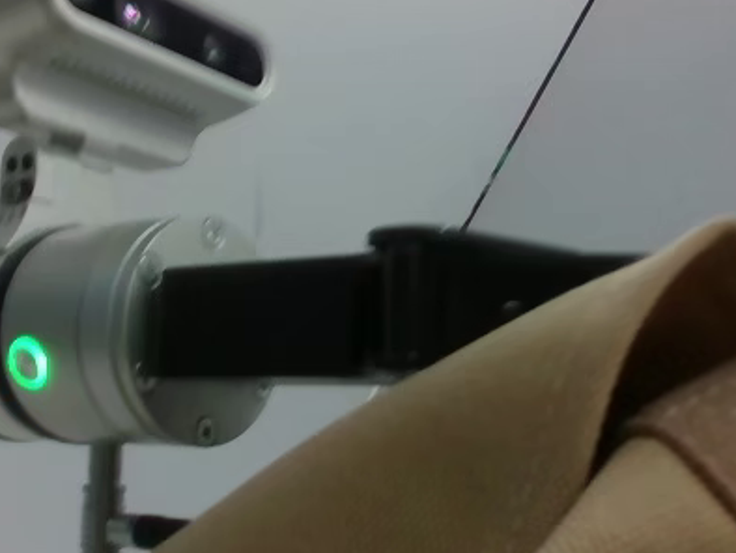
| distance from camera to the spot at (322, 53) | 86 cm |
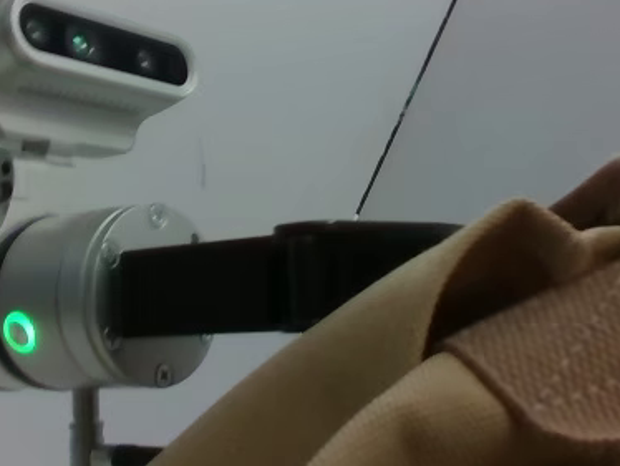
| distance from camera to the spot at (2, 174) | 28 cm |
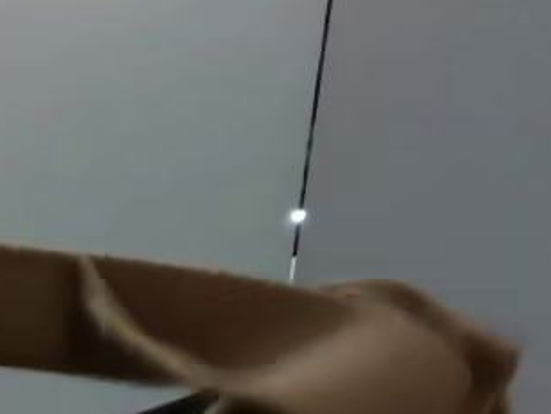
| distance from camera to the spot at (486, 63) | 86 cm |
